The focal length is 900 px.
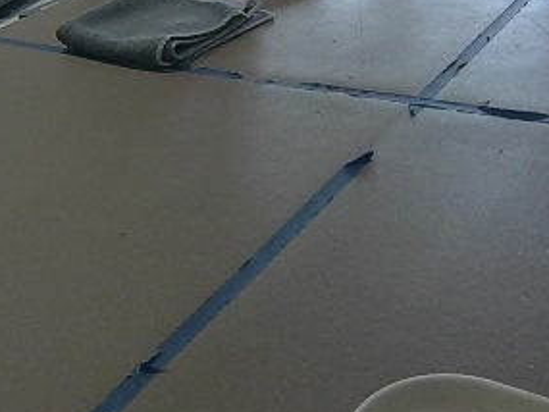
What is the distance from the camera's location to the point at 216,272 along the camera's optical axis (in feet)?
1.314

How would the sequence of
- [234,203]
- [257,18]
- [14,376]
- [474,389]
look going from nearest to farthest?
[474,389] < [14,376] < [234,203] < [257,18]

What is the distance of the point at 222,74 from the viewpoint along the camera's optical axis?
1.990ft

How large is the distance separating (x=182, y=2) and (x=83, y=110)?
170 millimetres

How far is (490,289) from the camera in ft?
1.219

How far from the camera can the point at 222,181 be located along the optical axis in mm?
472

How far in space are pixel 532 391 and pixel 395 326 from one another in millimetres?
58

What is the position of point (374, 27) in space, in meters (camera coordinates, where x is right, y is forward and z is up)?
(0.073, 0.654, 0.131)

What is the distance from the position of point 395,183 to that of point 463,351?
0.130 meters

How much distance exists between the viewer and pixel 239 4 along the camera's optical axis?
0.694 meters

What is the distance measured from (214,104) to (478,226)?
21.0 centimetres

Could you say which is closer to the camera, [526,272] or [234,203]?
[526,272]

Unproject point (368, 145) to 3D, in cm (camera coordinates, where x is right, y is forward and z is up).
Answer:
(5.1, 49.1, 3.3)

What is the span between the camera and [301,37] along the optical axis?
25.59 inches

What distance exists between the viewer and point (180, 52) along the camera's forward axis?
0.627 m

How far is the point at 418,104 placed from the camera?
0.533 meters

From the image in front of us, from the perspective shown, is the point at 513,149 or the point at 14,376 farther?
the point at 513,149

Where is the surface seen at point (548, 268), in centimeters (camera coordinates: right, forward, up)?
(11.3, 38.1, -2.5)

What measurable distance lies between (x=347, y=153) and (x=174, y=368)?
0.184 metres

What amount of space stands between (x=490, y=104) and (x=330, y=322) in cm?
21.6

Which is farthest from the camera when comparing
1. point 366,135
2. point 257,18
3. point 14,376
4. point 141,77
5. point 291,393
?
point 257,18

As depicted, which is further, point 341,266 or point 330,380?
point 341,266

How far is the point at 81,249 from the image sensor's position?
427 millimetres
